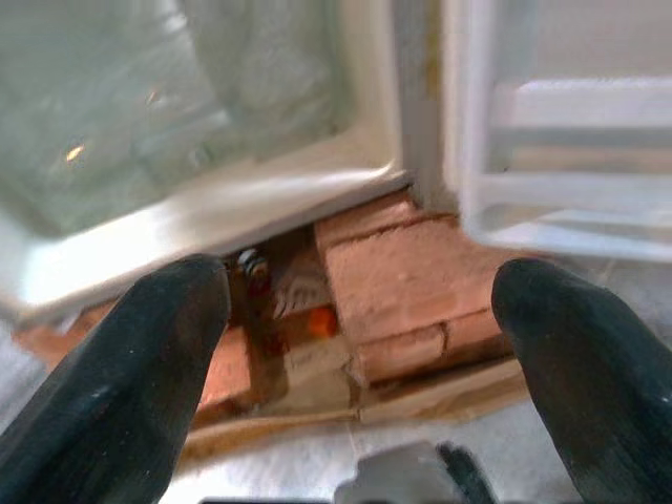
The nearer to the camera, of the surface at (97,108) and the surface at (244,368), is the surface at (97,108).
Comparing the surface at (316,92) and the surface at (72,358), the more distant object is the surface at (316,92).
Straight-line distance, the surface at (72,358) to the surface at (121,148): 417 millimetres.
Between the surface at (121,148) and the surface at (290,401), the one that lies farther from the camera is the surface at (290,401).
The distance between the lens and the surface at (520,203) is 272 millimetres.
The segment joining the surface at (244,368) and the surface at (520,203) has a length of 381 millimetres.
